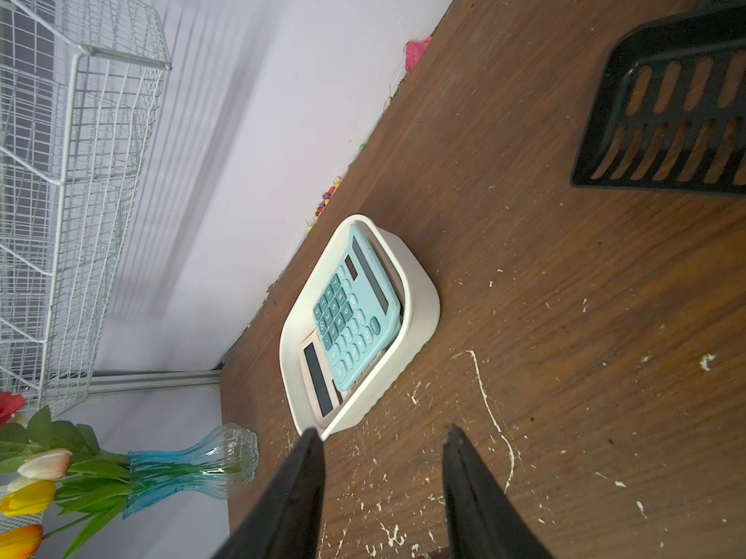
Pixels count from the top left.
the white storage box at pixel (420,300) offset left or right of the gripper - 36 mm to the right
sideways and up-down TCP shift to the black slotted scoop at pixel (710,77) - 213 mm to the right, 99 mm up
the teal calculator at pixel (356,309) offset from gripper (L/R) - 28 mm to the left
